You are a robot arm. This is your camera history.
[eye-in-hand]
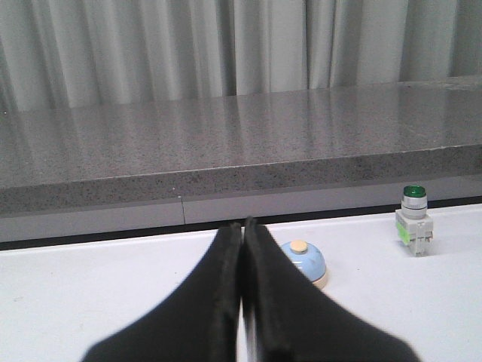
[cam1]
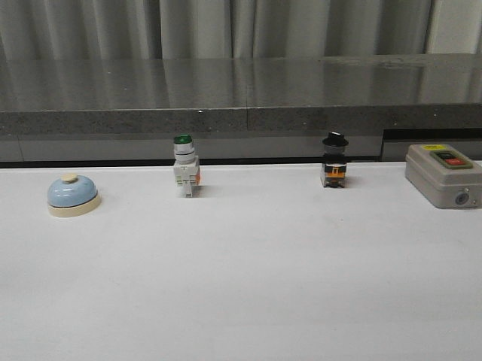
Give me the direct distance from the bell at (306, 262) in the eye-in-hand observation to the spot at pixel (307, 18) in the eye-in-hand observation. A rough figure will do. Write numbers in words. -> eighty-seven centimetres
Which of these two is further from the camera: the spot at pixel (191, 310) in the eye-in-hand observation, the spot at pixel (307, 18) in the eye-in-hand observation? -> the spot at pixel (307, 18) in the eye-in-hand observation
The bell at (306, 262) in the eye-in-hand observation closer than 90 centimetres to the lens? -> yes
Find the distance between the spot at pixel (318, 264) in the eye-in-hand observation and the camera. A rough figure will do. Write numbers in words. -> forty centimetres
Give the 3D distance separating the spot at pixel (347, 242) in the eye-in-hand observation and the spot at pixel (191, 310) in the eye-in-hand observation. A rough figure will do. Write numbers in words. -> forty-five centimetres
